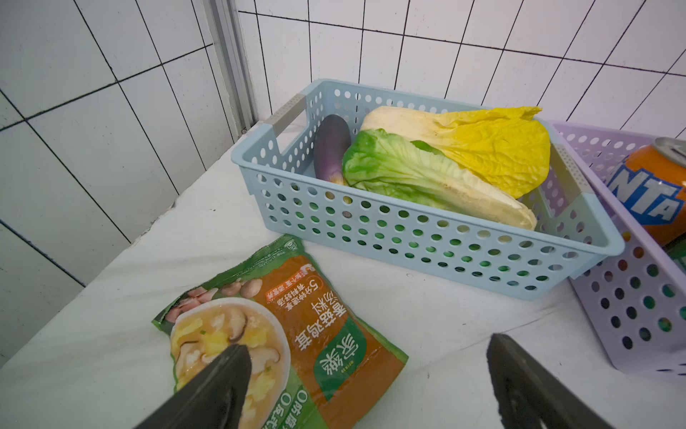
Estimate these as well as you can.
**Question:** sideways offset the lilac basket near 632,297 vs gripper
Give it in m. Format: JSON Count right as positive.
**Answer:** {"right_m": 0.203}

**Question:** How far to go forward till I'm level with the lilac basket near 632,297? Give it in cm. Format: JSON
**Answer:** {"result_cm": 6.9}

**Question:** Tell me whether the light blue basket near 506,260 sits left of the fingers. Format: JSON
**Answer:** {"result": false}

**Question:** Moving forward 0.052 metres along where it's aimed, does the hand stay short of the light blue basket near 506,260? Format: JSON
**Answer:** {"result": true}

